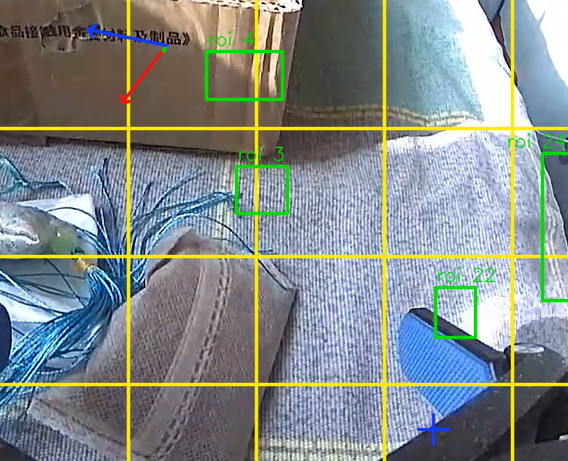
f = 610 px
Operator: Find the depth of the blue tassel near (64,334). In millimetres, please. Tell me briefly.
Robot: Around 164 millimeters.
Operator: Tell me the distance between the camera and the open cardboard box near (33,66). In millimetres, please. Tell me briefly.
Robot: The depth is 201 millimeters.
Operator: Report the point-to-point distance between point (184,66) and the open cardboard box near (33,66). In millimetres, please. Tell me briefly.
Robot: They're about 56 millimeters apart.
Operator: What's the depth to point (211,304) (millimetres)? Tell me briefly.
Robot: Looks like 188 millimeters.
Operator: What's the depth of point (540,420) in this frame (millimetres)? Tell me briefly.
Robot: It's 87 millimeters away.
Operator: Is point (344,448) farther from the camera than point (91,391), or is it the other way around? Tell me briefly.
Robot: That would be point (344,448).
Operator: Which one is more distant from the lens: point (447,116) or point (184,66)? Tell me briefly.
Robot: My answer is point (447,116).
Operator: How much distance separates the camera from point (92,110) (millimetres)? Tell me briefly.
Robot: Roughly 221 millimeters from the viewpoint.
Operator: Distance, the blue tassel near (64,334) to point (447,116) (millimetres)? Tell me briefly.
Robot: Around 200 millimeters, point to point.
